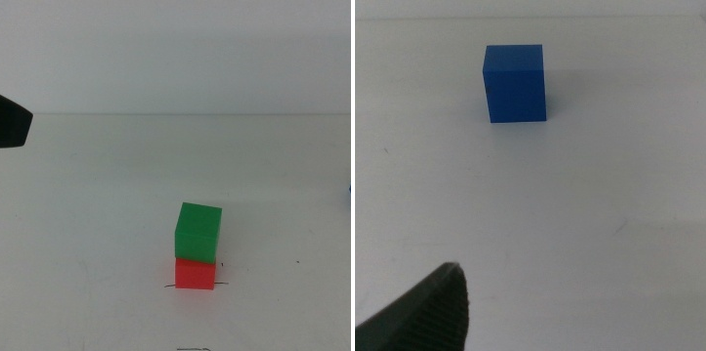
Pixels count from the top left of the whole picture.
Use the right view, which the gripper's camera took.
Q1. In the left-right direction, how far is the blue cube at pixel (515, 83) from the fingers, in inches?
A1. 2.2 in to the left

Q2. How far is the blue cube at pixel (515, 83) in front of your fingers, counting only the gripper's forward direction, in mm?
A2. 274 mm

